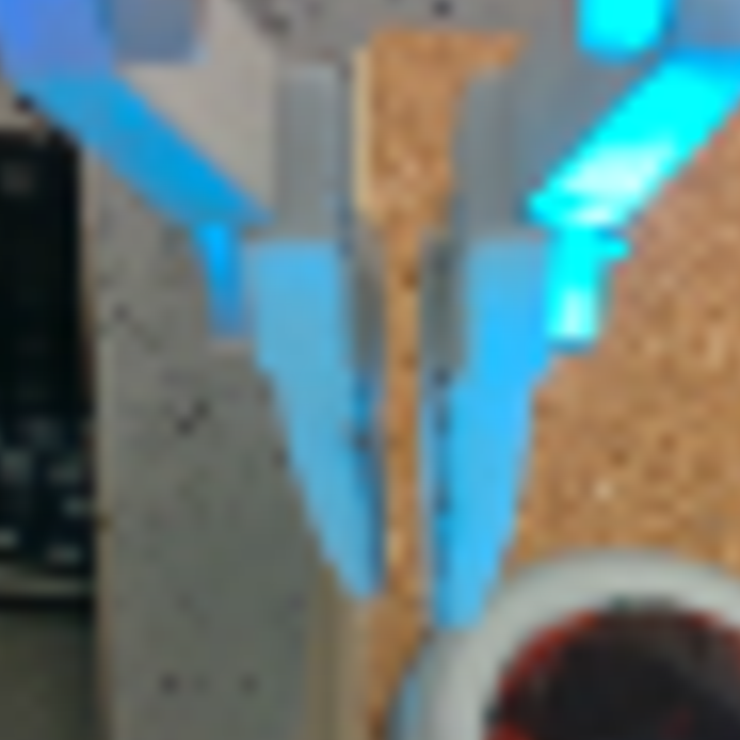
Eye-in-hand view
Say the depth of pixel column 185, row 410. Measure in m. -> 1.30 m
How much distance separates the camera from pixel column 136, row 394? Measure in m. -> 1.28 m
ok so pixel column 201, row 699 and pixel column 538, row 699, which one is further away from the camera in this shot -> pixel column 201, row 699
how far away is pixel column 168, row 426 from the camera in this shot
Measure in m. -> 1.31 m
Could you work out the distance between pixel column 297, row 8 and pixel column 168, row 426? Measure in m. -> 0.37 m
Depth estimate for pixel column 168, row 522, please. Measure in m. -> 1.37 m
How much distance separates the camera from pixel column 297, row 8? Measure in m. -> 1.08 m
